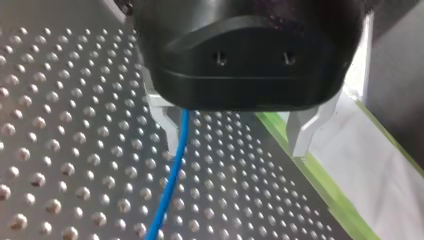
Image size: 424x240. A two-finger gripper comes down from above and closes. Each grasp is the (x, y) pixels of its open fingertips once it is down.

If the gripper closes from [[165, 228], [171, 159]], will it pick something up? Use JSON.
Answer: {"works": true}

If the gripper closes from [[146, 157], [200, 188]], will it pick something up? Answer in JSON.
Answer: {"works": true}

